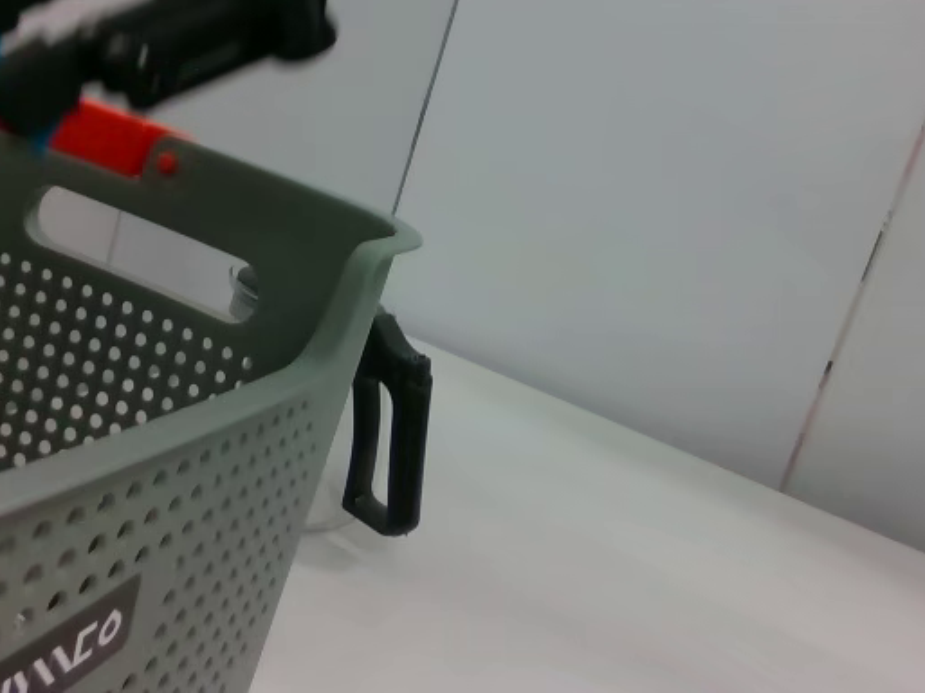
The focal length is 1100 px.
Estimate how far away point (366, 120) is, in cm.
93.3
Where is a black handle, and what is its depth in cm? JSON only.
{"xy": [392, 363], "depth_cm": 54.2}
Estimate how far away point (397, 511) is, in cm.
55.4
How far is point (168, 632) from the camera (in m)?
0.301
